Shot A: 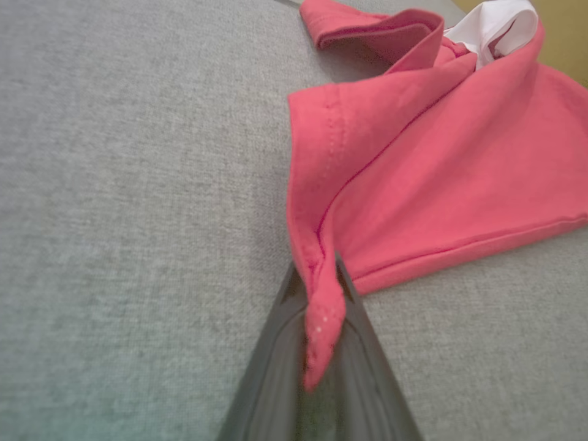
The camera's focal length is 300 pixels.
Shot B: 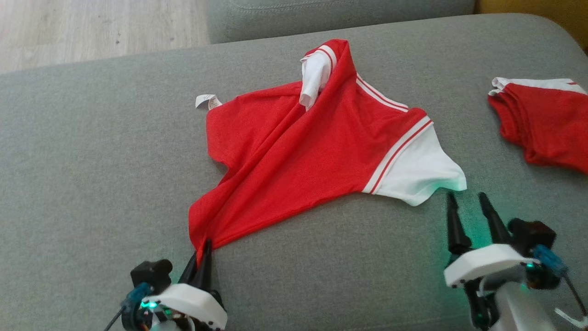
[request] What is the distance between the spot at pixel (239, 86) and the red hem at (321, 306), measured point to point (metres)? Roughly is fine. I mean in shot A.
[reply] ~0.11 m
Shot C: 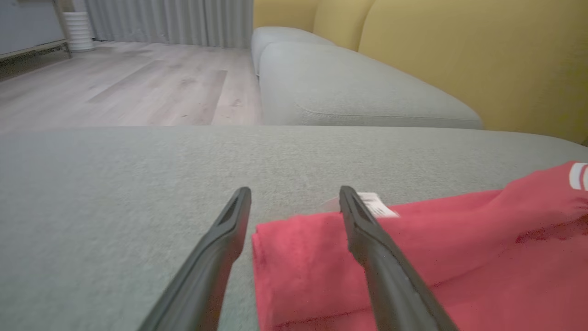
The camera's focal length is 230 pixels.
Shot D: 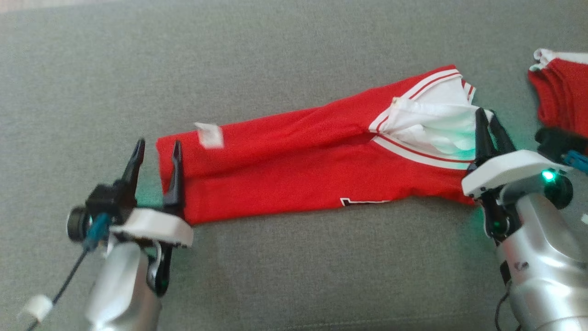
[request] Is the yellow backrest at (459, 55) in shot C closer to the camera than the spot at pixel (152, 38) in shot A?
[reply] no
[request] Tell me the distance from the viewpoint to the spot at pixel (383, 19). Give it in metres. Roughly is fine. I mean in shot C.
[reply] ~1.14 m
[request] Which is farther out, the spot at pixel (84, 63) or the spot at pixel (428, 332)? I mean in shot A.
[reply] the spot at pixel (84, 63)
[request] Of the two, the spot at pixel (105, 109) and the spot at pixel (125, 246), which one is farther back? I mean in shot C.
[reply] the spot at pixel (105, 109)
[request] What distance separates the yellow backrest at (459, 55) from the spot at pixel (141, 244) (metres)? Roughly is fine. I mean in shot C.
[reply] ~0.97 m
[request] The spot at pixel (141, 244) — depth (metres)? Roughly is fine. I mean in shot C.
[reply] ~0.14 m
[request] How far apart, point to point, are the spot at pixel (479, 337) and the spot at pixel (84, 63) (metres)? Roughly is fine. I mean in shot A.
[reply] ~0.18 m
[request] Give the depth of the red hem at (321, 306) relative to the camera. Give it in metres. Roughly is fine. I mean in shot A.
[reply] ~0.07 m
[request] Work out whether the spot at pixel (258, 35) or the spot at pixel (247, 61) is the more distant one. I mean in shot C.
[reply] the spot at pixel (247, 61)
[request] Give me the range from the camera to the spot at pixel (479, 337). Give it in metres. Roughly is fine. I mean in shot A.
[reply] ~0.10 m
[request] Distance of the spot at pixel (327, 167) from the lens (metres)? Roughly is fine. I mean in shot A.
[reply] ~0.10 m
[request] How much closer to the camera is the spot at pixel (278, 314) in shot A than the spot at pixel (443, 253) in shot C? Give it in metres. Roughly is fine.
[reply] 0.06 m
